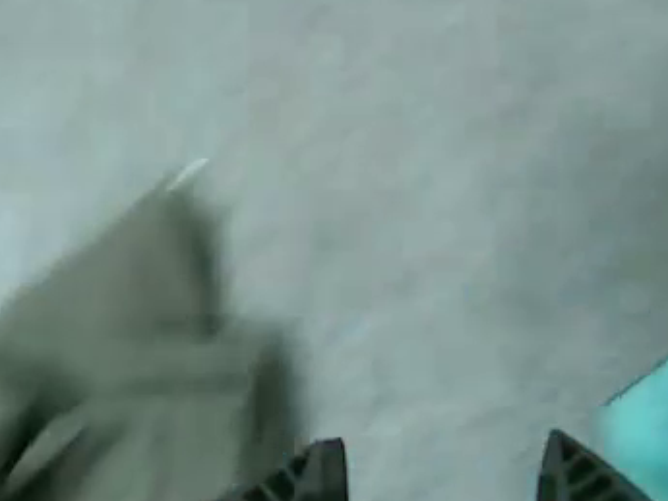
If you measured straight from the spot at (388, 492) to the spot at (411, 397) with a ruler, what would you get?
Approximately 3.3 centimeters.
For the log: distance between the spot at (212, 378) and the spot at (175, 194)?
approx 7.6 centimeters
Out of the spot at (388, 492) and the spot at (297, 480), which is closer in?
It's the spot at (297, 480).
The spot at (297, 480) to the spot at (523, 281), how far?
That's roughly 18.9 centimeters.
